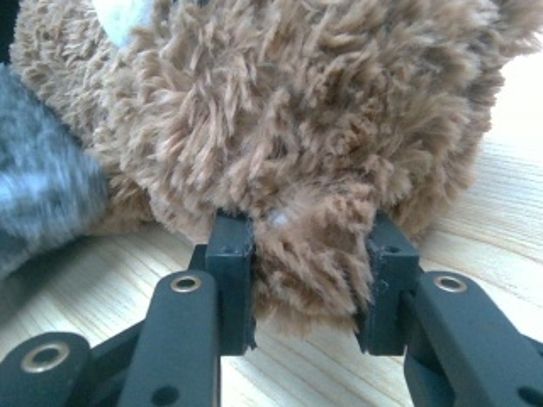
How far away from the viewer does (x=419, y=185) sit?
0.307 feet

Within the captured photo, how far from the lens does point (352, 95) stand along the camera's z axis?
79mm

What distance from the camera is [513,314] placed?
107 millimetres

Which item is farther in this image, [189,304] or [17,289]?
[17,289]

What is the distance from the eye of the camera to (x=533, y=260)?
116 mm

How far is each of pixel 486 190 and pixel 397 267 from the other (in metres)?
0.086

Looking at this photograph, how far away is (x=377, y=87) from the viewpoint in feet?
0.255

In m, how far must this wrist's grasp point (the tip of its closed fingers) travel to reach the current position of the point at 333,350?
0.043

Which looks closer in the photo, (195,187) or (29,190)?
(195,187)

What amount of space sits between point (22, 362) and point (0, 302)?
0.191 metres

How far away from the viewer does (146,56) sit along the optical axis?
86 millimetres

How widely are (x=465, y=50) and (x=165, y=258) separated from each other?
0.148 metres

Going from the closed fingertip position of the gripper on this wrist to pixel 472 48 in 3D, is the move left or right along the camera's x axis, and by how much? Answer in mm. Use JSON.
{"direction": "right", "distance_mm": 37}

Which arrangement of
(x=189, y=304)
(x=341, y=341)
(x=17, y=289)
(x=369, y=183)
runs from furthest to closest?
1. (x=17, y=289)
2. (x=341, y=341)
3. (x=369, y=183)
4. (x=189, y=304)

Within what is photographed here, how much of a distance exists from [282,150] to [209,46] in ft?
0.092

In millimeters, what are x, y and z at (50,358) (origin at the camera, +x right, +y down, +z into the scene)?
(-32, 23, 52)

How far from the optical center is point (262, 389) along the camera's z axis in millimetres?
119

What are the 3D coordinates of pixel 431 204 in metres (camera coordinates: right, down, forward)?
(0.043, 0.000, 0.099)

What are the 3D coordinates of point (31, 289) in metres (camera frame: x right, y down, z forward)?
(-0.131, 0.047, 0.197)

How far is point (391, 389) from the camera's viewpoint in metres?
0.106

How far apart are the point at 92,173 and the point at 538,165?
184mm

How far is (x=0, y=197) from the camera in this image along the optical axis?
0.498 ft

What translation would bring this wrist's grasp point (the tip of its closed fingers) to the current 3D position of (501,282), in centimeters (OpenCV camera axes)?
(6.4, 1.8, 0.2)

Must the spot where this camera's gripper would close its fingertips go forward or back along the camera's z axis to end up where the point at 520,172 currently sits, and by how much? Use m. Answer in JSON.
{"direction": "forward", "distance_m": 0.027}

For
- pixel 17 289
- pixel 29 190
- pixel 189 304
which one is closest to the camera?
pixel 189 304

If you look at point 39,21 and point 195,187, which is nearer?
point 195,187
